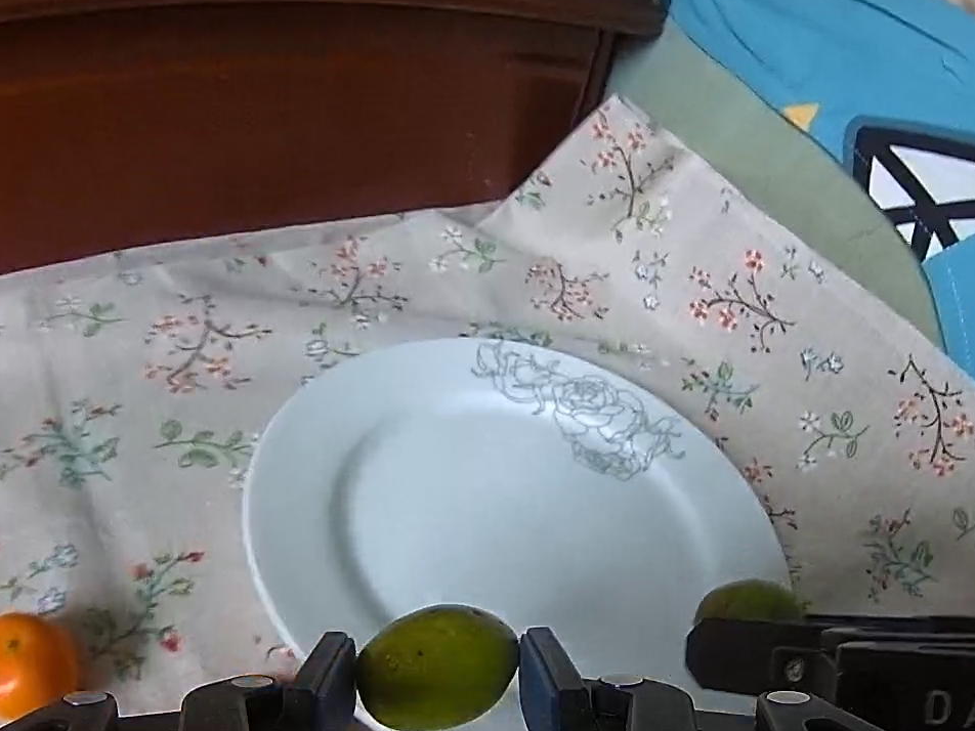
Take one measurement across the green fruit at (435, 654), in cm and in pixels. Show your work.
Physical size ≈ 2.4 cm
Edge pixels: (427, 608), (449, 727)
Apparent size = √((449 - 427)² + (727 - 608)²) = 121 px
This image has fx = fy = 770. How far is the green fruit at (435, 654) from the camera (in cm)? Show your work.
Depth = focal length × physical size / apparent size = 770 × 2.4 / 121 = 15.3 cm
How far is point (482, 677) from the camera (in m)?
0.142
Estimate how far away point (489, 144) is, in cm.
40.1
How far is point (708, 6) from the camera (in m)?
0.340
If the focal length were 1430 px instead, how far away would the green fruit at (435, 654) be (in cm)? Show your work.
Depth = focal length × physical size / apparent size = 1430 × 2.4 / 121 = 28.4 cm
